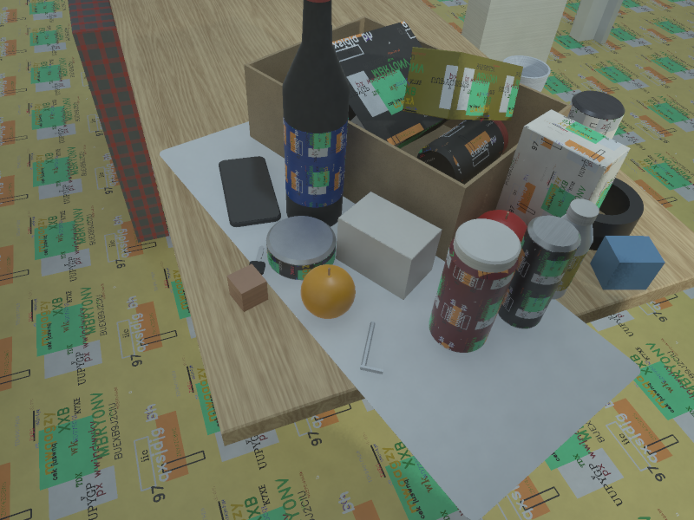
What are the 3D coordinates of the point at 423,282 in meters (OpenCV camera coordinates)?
(0.094, 0.027, 0.666)

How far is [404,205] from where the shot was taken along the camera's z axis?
69.1 cm

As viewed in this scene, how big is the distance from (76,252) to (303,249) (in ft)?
4.456

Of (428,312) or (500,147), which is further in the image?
(500,147)

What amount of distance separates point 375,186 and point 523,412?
12.98 inches

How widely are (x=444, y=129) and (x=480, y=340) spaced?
1.439 feet

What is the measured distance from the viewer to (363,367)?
572 mm

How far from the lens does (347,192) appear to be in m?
0.759

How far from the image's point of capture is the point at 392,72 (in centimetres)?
78.1

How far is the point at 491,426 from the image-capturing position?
0.539 meters

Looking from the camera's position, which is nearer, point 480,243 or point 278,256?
point 480,243

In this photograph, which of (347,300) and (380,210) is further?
(380,210)

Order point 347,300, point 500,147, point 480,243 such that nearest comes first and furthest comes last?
point 480,243, point 347,300, point 500,147

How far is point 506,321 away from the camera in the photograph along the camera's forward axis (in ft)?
2.045

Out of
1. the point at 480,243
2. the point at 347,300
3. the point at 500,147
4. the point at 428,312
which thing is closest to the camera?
the point at 480,243

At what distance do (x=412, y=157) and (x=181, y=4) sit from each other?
0.825 m

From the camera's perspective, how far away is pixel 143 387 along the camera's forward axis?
142.0 centimetres

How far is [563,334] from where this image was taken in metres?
0.623

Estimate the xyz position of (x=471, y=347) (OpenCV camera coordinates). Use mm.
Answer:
(134, 94, 584)

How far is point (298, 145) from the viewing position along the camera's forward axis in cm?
62.7

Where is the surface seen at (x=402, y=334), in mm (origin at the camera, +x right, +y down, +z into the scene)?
(63, 84, 610)

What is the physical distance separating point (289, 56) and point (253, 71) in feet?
0.280

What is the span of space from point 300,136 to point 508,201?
27.7 centimetres
